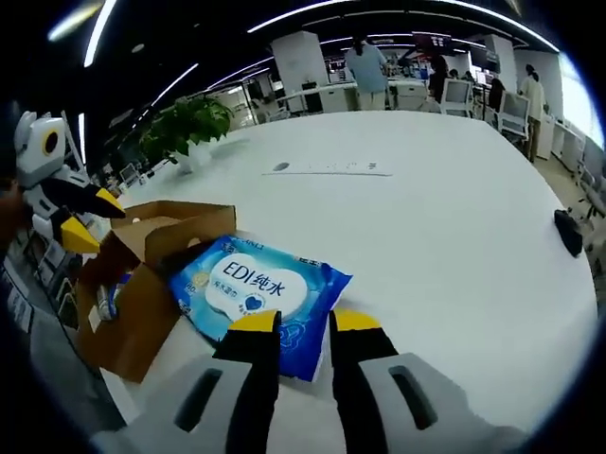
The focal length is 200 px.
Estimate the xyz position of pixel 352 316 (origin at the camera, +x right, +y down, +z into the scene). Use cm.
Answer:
(2.6, 4.9, 9.5)

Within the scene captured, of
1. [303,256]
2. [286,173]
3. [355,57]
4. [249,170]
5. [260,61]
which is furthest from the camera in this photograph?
[260,61]

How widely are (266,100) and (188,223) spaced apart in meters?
5.942

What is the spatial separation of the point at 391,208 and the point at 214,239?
25.3cm

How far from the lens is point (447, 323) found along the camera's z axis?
0.133 m

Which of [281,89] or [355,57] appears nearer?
[355,57]

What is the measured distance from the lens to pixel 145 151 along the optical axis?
1.797ft

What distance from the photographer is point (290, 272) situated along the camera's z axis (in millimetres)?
185

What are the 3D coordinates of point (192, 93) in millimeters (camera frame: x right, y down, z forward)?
(-3516, -4115, 4566)

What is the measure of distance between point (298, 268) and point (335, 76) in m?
5.869

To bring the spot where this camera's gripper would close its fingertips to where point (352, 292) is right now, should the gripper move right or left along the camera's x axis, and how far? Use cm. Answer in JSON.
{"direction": "right", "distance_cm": 3.8}

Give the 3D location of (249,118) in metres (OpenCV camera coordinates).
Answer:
(-1.595, -3.061, 5.106)

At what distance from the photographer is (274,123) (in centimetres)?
95.8

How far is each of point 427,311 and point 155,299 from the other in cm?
29.3

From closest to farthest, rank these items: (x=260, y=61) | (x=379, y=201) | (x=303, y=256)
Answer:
1. (x=303, y=256)
2. (x=379, y=201)
3. (x=260, y=61)

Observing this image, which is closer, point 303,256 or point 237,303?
point 237,303

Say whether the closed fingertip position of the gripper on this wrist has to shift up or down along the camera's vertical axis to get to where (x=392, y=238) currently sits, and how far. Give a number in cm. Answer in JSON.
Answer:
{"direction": "up", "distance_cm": 3.6}

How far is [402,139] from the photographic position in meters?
0.446

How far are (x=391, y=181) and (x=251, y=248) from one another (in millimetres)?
253

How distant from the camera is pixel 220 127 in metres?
0.621

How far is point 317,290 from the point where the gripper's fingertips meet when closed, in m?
0.035

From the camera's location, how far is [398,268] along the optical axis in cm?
19.5

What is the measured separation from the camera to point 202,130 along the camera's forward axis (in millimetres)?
582

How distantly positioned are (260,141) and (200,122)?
251 mm

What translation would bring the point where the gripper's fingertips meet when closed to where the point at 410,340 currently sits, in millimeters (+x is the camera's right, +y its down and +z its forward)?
(82, 49, 8)

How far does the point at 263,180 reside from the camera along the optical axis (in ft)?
1.424

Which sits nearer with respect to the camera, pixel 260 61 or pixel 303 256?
pixel 303 256
